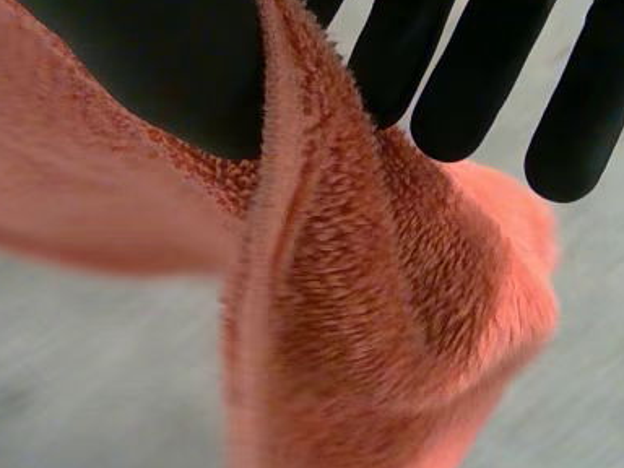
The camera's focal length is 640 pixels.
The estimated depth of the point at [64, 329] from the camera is 0.569 m.
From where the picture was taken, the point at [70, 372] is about 0.567 m away.
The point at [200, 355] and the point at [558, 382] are 0.300 m apart.
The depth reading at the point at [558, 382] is 0.534 m.
